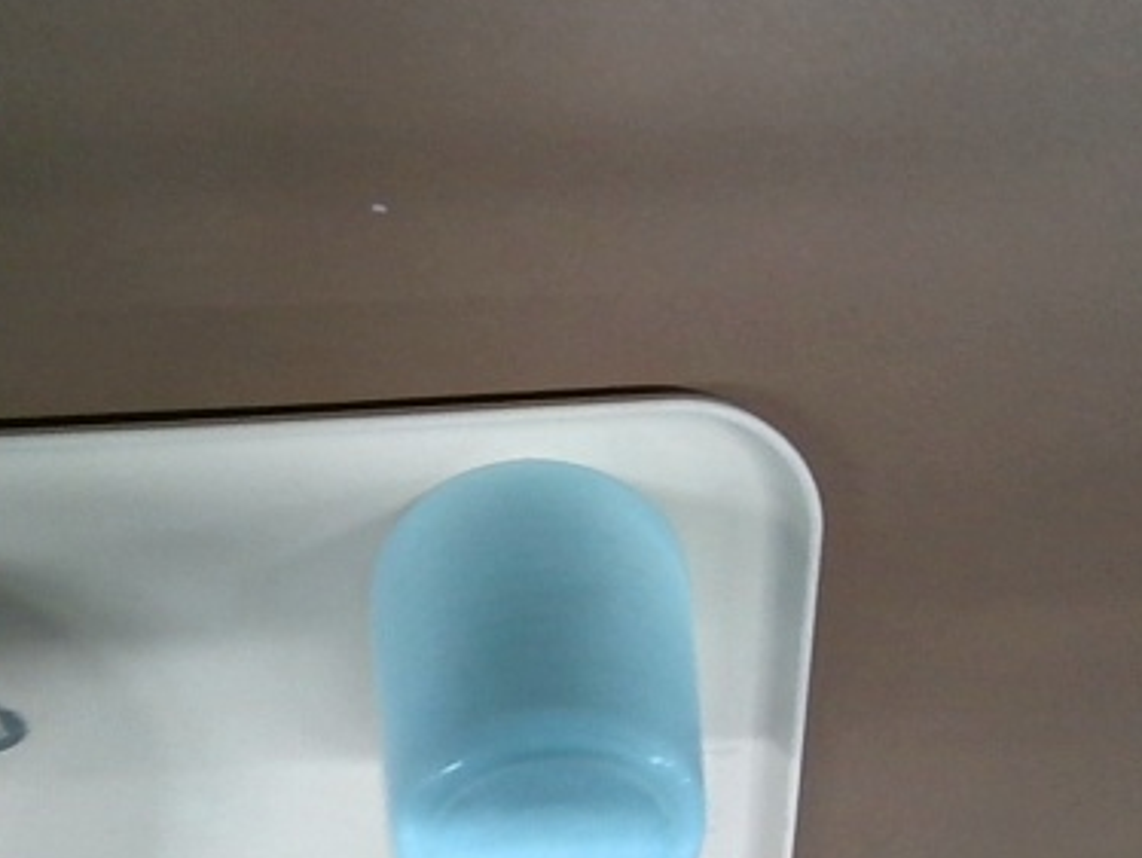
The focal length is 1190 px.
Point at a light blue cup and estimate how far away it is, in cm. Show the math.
Pixel: (535, 609)
Edge pixels: (383, 715), (696, 694)
Size in pixels = √((696 - 383)² + (715 - 694)²) = 314 px
Real size ≈ 5.9 cm
Distance = focal length × real size / size in pixels = 1190 × 5.9 / 314 = 22.4 cm
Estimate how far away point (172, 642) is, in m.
0.275
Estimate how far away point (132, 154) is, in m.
0.224
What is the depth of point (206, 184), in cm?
22.8
